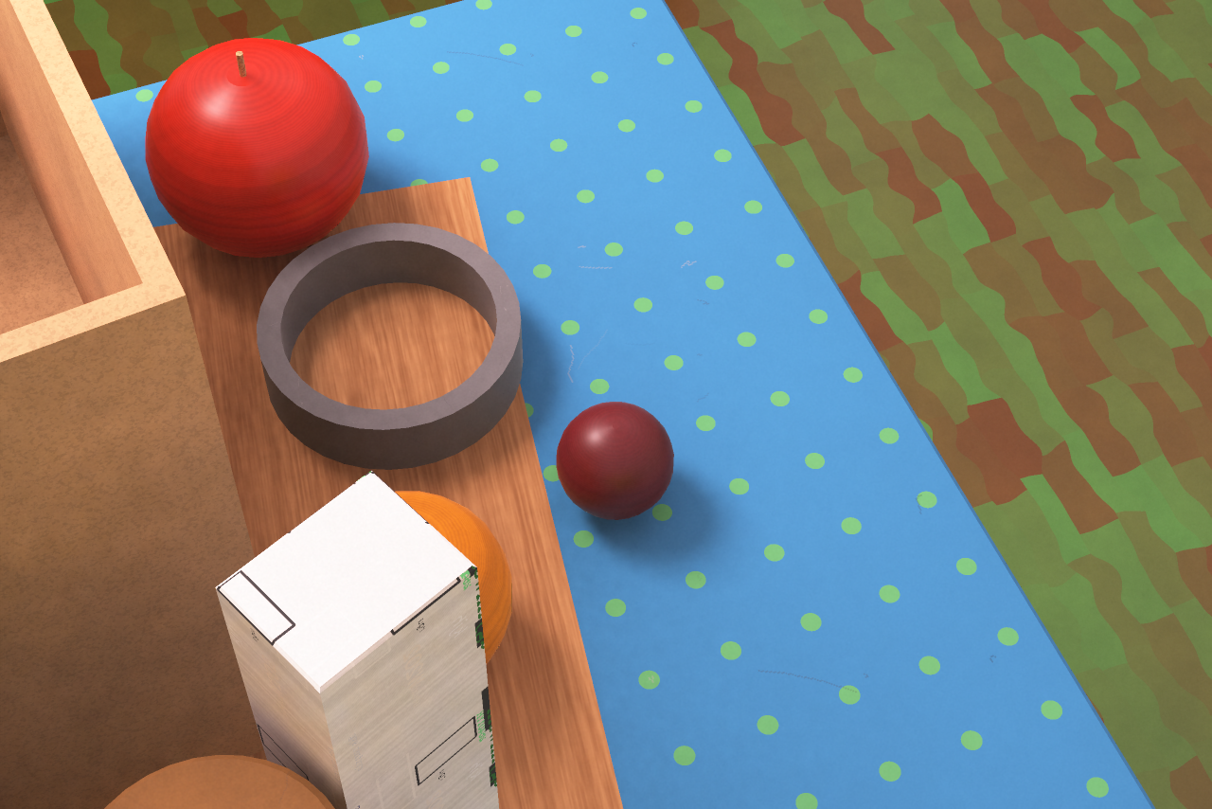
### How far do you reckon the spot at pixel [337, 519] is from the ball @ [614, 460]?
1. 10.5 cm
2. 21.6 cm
2

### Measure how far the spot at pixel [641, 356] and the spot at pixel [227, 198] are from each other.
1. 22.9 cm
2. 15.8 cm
2

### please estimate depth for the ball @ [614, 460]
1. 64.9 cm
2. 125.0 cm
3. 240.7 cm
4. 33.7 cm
1

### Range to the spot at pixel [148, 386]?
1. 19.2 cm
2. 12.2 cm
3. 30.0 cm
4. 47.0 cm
4

